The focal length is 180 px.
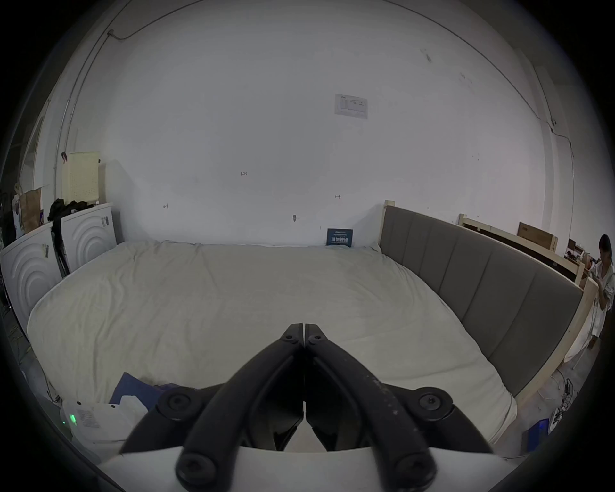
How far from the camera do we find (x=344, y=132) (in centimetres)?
101.0

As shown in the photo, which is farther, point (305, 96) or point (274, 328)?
point (305, 96)

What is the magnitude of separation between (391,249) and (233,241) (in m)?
1.014

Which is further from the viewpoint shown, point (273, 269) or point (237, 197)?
point (237, 197)

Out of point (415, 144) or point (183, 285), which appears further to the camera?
point (415, 144)

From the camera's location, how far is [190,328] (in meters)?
0.416

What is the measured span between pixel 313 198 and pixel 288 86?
79.4cm

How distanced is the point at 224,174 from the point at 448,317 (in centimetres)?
135.9

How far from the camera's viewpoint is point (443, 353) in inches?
13.21

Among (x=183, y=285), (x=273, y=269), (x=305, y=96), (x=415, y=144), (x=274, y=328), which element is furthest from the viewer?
(x=415, y=144)

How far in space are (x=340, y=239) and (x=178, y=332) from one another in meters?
1.069

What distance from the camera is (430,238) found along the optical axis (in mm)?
639

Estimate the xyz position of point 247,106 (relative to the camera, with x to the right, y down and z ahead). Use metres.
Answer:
(-0.393, -0.907, 0.910)

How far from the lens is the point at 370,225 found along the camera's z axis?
1.218 m

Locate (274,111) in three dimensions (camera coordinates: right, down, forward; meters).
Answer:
(-0.210, -0.855, 0.939)

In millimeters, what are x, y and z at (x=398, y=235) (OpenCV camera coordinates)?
(492, -60, 910)

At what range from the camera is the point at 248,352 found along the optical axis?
15.09 inches

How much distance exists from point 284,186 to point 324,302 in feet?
2.592

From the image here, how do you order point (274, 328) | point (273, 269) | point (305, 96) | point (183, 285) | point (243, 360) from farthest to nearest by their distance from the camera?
1. point (305, 96)
2. point (273, 269)
3. point (183, 285)
4. point (274, 328)
5. point (243, 360)

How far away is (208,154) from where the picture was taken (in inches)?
39.09

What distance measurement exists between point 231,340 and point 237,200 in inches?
36.40

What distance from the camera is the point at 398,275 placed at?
0.754 meters

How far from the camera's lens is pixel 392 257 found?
95.4cm
